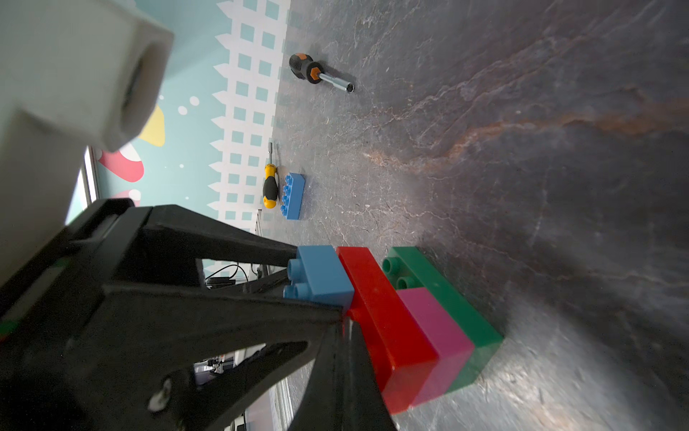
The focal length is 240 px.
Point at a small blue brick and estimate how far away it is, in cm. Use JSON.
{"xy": [320, 276], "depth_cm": 10.7}
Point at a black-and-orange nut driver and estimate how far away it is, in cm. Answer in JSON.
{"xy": [309, 69], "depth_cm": 31.9}
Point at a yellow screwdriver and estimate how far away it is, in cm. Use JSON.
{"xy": [270, 186], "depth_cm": 53.7}
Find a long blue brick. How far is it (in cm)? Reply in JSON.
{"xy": [292, 195], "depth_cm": 37.8}
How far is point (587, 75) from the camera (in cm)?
8.6
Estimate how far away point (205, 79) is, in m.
0.61
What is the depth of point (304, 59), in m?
0.34
